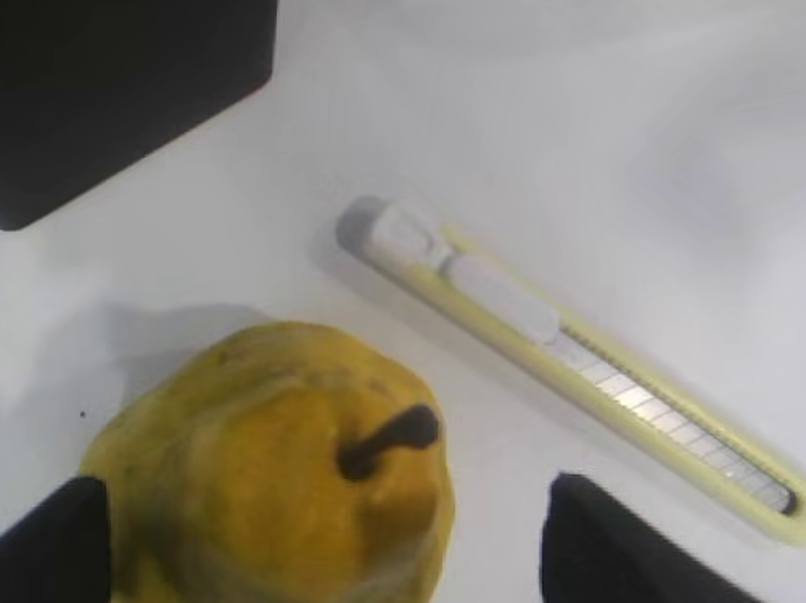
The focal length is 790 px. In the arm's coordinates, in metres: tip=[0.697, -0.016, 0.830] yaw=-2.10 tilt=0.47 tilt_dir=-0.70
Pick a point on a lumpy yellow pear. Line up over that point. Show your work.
Lumpy yellow pear: pixel (280, 512)
Where the gripper would land: (327, 533)
Offset right in the picture ~ -0.009 m
Offset up in the picture ~ 0.007 m
Picture right, in the arm's axes = (cos(yaw), sin(yaw)) = (cos(-2.10), sin(-2.10)) = (-0.505, -0.863)
Picture up, in the arm's axes = (-sin(yaw), cos(yaw)) = (0.863, -0.505)
Move = offset right * picture right + offset up * picture up = -0.009 * (-0.505, -0.863) + 0.007 * (0.863, -0.505) = (0.011, 0.004) m
Goal = tip + move = (0.697, -0.016) + (0.011, 0.004) = (0.708, -0.012) m
Distance to move = sqrt(0.011**2 + 0.004**2) = 0.012 m
Already lined up (within 0.02 m)? 0.012 < 0.02, so yes
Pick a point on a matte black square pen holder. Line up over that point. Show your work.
Matte black square pen holder: pixel (39, 61)
Where the gripper would land: (327, 533)
Offset right in the picture ~ -0.046 m
Offset up in the picture ~ 0.072 m
Picture right, in the arm's axes = (cos(yaw), sin(yaw)) = (cos(-2.10), sin(-2.10)) = (-0.505, -0.863)
Picture up, in the arm's axes = (-sin(yaw), cos(yaw)) = (0.863, -0.505)
Move = offset right * picture right + offset up * picture up = -0.046 * (-0.505, -0.863) + 0.072 * (0.863, -0.505) = (0.085, 0.003) m
Goal = tip + move = (0.697, -0.016) + (0.085, 0.003) = (0.782, -0.013) m
Distance to move = sqrt(0.085**2 + 0.003**2) = 0.085 m
Already lined up (within 0.02 m)? 0.085 >= 0.02, so no
